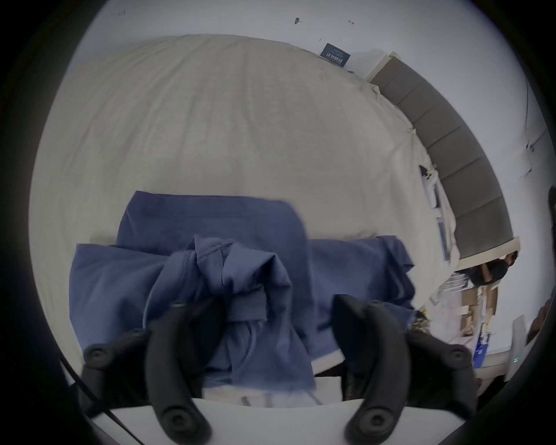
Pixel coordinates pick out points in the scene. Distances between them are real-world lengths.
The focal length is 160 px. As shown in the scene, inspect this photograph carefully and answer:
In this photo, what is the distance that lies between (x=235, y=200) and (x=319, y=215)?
102 millimetres

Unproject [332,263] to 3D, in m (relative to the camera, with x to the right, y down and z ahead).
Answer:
(0.057, 0.043, 0.166)

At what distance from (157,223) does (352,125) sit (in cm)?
40.0

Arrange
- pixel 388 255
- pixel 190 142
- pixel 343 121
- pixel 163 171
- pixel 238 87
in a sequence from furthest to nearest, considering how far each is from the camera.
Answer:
1. pixel 343 121
2. pixel 238 87
3. pixel 388 255
4. pixel 190 142
5. pixel 163 171

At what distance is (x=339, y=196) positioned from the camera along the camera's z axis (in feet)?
0.72

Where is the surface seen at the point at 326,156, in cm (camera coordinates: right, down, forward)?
(7.5, -10.4, 23.5)

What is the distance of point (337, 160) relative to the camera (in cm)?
24.2

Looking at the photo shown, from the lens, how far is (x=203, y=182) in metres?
0.15

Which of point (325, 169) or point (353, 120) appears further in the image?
point (353, 120)

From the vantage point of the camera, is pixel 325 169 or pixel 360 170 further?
pixel 360 170

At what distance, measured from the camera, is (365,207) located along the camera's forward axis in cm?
23.5

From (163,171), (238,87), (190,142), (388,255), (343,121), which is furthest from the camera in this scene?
(343,121)

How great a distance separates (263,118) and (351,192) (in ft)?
0.56

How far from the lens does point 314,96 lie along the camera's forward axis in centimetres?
29.3

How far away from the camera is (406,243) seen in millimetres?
261

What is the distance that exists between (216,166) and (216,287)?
127 millimetres

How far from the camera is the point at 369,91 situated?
1.754 ft

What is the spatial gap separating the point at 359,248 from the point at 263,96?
283mm

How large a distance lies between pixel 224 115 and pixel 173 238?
175 millimetres

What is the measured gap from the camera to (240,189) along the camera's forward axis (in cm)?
16.7

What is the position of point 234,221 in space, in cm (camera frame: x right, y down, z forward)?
(-4.1, -0.1, 15.1)

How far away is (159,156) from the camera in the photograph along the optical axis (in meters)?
0.14
